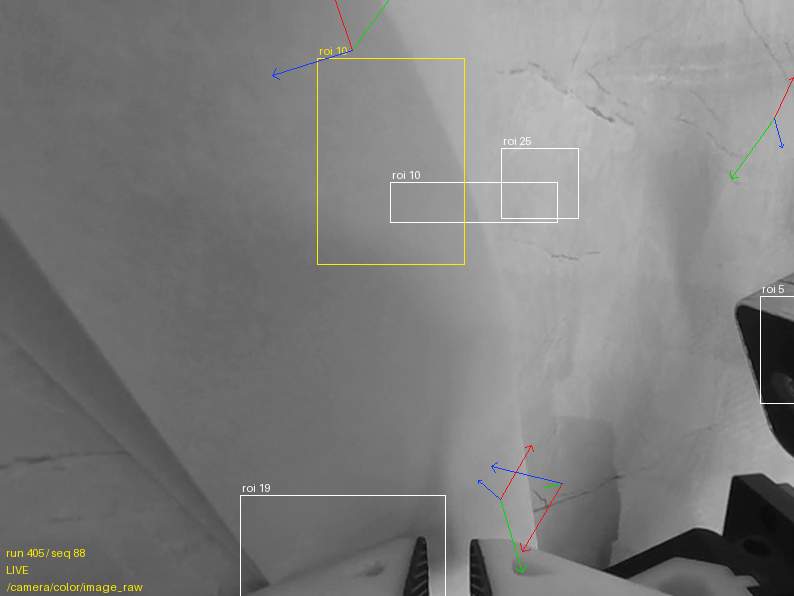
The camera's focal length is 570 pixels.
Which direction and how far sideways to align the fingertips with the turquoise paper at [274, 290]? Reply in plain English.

Should be 2.0 cm left.

